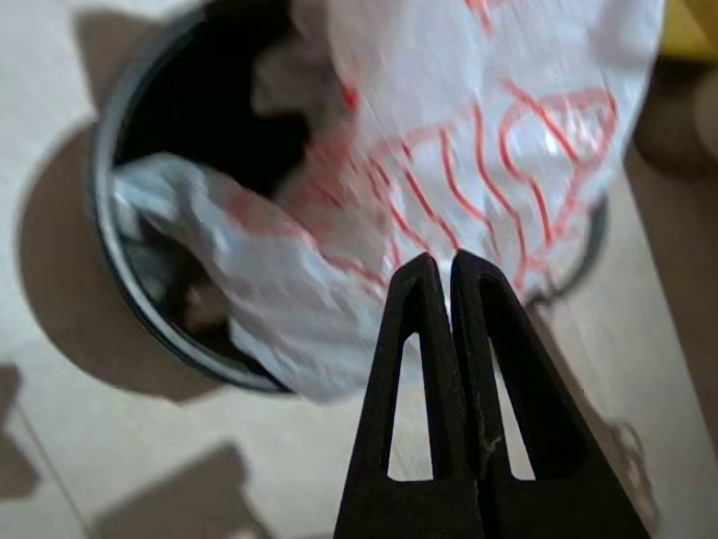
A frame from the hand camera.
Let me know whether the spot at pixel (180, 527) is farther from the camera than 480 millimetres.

Yes.

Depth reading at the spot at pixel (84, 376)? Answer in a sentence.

From the look of it, the spot at pixel (84, 376) is 630 millimetres from the camera.

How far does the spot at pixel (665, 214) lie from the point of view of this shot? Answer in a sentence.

The distance from the camera to the spot at pixel (665, 214) comes out to 904 millimetres.

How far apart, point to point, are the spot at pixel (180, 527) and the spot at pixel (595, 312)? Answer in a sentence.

The spot at pixel (180, 527) and the spot at pixel (595, 312) sit about 548 millimetres from each other.

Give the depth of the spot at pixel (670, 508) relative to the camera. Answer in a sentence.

The range from the camera to the spot at pixel (670, 508) is 886 millimetres.

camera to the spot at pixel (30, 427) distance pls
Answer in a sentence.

From the viewpoint of this photo, the spot at pixel (30, 427) is 610 millimetres away.

